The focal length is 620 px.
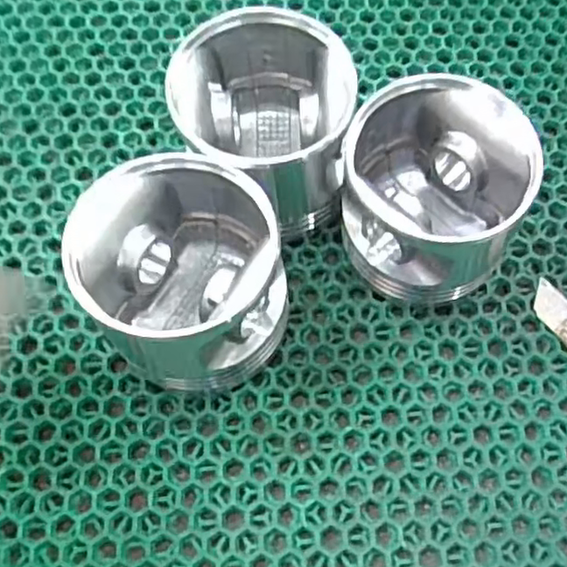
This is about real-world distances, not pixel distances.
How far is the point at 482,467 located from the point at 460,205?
12.9 cm

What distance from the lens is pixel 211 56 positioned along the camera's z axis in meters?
0.303

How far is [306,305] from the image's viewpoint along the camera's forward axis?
1.005 ft

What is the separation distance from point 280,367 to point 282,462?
44mm

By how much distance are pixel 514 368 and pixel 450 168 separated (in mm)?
99

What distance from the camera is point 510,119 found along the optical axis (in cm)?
26.1

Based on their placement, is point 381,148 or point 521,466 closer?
point 521,466

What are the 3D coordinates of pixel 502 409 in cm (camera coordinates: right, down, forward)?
(10.2, 5.9, 27.7)

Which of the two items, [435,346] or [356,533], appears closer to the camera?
[356,533]

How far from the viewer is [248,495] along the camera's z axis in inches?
10.61

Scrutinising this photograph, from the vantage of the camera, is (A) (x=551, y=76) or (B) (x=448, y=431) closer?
(B) (x=448, y=431)

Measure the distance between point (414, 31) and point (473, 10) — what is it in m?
0.039

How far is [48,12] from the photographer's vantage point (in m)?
0.398

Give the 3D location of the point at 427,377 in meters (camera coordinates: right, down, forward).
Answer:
(0.068, 0.045, 0.287)

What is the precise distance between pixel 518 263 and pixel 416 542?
147mm

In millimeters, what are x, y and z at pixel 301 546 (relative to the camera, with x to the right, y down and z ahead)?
(7, 113, 257)

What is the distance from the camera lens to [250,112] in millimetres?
339

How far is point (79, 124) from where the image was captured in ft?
1.190

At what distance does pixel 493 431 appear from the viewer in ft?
0.893

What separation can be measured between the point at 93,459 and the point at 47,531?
3.4 cm

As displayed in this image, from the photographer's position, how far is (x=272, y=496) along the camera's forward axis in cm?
26.9

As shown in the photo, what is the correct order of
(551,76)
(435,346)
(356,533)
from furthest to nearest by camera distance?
(551,76) > (435,346) > (356,533)

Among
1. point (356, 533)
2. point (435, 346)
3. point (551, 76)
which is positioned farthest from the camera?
point (551, 76)
